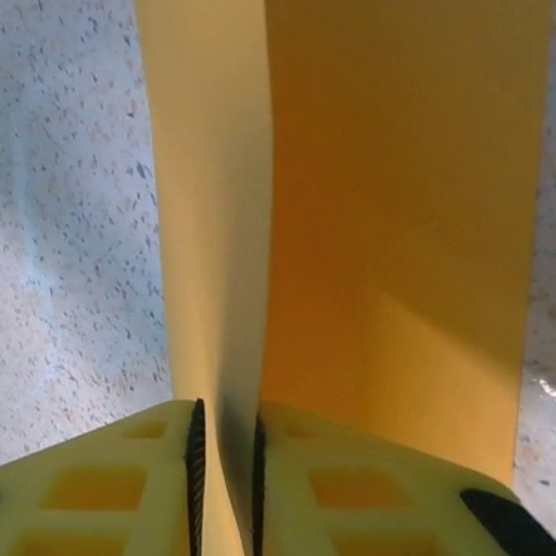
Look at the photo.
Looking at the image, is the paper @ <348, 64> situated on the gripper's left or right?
right
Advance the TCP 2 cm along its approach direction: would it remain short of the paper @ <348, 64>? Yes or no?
yes
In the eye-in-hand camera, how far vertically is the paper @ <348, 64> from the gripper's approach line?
up: 4.9 cm
